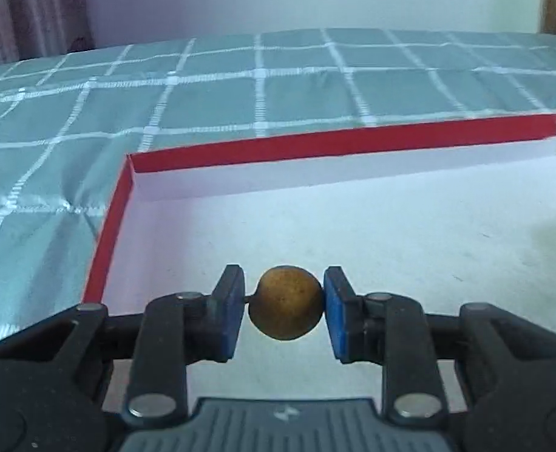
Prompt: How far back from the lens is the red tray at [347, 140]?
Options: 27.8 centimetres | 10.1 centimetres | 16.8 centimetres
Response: 27.8 centimetres

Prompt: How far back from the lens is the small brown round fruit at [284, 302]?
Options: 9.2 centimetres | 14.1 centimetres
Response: 14.1 centimetres

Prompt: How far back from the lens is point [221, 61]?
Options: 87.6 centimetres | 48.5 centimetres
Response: 48.5 centimetres

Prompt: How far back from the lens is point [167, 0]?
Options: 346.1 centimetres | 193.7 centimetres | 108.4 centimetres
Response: 108.4 centimetres

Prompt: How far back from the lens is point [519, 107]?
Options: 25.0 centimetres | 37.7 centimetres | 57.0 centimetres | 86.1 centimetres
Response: 37.7 centimetres

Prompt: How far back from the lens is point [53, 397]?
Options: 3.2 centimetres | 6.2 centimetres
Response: 6.2 centimetres

